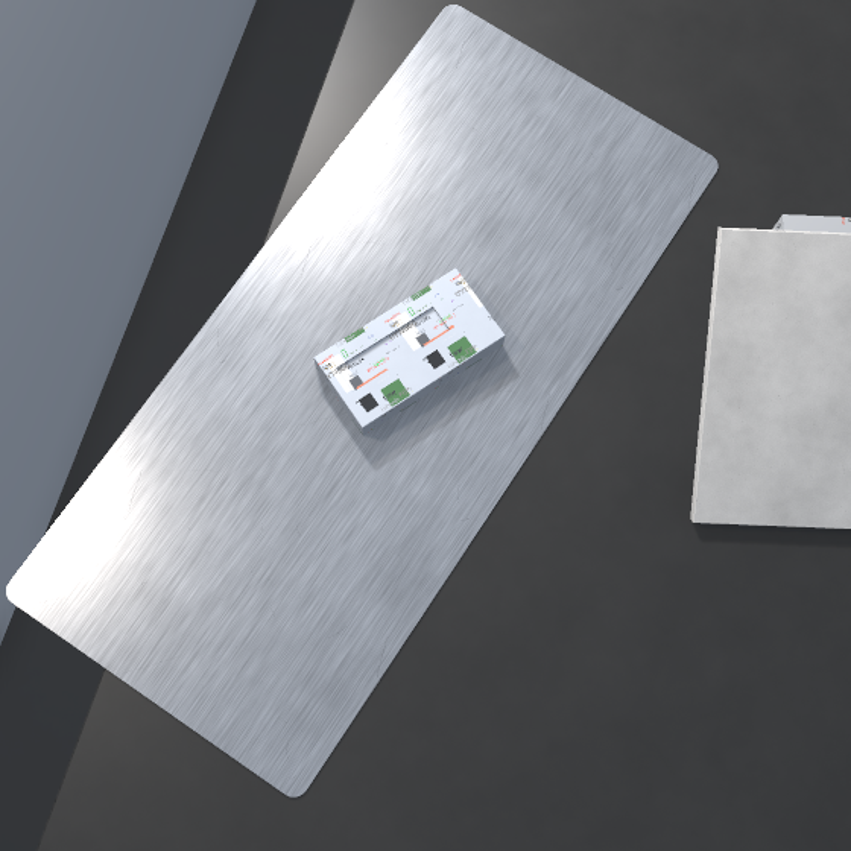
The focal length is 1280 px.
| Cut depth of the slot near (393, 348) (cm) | 0.3 |
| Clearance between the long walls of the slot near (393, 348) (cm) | 2.5 |
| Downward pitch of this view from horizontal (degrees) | 75 |
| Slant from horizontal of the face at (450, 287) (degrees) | 0 |
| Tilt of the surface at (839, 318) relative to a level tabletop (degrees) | 29 |
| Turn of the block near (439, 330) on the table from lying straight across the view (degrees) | 34 |
